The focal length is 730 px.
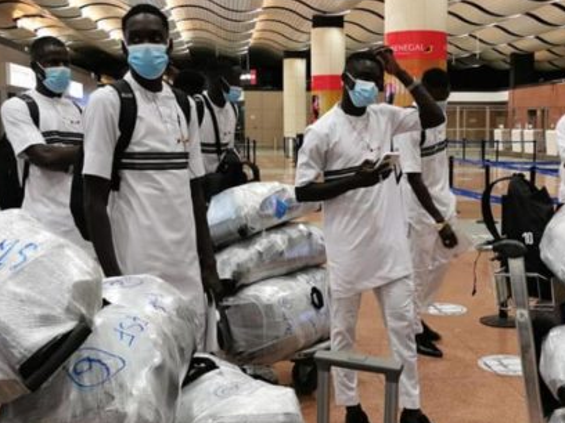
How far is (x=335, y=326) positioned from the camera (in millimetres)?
3352

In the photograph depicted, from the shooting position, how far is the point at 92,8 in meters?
25.1

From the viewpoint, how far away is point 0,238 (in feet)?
5.14

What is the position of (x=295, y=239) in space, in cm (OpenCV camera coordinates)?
(7, 15, 381)

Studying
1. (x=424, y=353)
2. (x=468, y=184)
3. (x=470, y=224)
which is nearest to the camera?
(x=424, y=353)

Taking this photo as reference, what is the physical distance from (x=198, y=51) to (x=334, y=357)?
3763 centimetres

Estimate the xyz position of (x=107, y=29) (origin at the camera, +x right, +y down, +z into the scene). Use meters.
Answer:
(-7.21, -7.52, 30.45)

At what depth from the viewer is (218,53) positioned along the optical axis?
1525 inches

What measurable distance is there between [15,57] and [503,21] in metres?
18.5

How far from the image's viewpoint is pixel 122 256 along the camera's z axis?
287cm

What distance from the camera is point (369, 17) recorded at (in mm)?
28367

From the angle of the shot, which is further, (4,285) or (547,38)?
(547,38)

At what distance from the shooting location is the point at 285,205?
3832mm

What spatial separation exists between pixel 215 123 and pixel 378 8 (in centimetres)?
2273

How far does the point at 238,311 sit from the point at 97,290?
194cm

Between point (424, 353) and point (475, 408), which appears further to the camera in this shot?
point (424, 353)

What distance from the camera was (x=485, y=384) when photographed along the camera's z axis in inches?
154

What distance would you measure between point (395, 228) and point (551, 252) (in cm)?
87

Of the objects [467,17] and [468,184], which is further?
[467,17]

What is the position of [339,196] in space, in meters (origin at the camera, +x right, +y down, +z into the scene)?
(0.26, -0.07, 3.27)

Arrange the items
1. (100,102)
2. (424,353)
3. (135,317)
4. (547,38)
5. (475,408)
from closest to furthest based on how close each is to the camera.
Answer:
(135,317) → (100,102) → (475,408) → (424,353) → (547,38)

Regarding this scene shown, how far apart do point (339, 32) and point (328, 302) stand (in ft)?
75.1

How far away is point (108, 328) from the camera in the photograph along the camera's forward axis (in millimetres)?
1703
